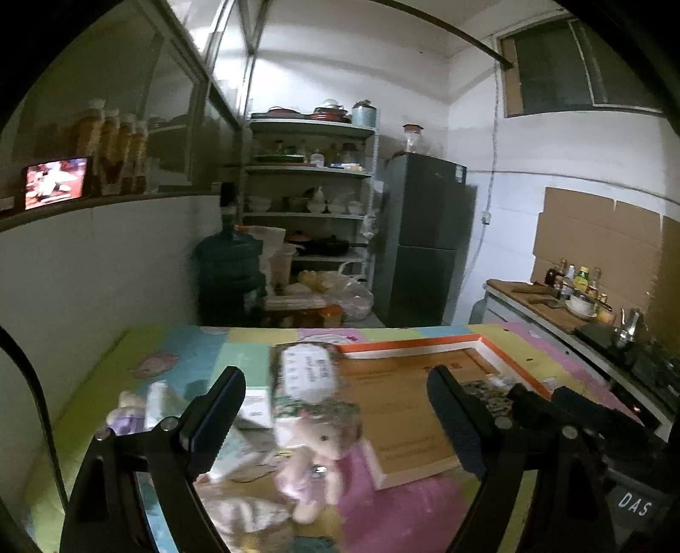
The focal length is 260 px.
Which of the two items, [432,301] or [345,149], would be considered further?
[432,301]

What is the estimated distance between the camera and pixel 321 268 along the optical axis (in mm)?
2130

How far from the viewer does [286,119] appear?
155.9 cm

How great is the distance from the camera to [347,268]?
2.182 metres

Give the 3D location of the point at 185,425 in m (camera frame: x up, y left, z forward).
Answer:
(-0.043, 0.050, 0.068)

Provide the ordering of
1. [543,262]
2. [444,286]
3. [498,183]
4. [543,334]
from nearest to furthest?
1. [543,334]
2. [543,262]
3. [498,183]
4. [444,286]

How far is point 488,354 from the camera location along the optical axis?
0.420m

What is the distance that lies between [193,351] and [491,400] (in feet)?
1.513

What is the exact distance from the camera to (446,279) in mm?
2134

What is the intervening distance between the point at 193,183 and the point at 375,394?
1.196 metres

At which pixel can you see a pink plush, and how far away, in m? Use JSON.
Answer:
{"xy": [316, 451], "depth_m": 0.197}

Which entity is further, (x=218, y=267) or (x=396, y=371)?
(x=218, y=267)

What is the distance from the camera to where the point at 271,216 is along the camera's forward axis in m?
1.982

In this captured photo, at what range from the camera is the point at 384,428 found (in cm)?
27.5

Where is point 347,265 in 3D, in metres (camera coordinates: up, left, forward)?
(0.264, -0.084, 2.164)

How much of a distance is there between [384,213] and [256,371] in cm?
207.6

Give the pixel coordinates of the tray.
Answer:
(429,409)

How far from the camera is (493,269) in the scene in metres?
1.785

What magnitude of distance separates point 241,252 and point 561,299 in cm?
158.3
